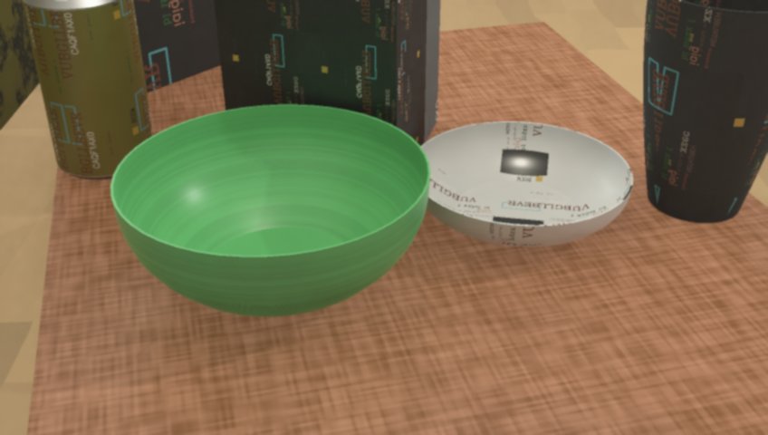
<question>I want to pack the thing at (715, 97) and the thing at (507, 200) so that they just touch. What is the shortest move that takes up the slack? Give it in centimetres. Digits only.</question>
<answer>1.6</answer>
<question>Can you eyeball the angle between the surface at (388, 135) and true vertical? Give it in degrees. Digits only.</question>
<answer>2</answer>
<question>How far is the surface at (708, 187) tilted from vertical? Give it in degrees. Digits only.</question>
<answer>10</answer>
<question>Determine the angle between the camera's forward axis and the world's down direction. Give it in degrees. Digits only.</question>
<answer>59</answer>
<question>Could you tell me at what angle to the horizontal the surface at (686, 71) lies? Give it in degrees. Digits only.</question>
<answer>85</answer>
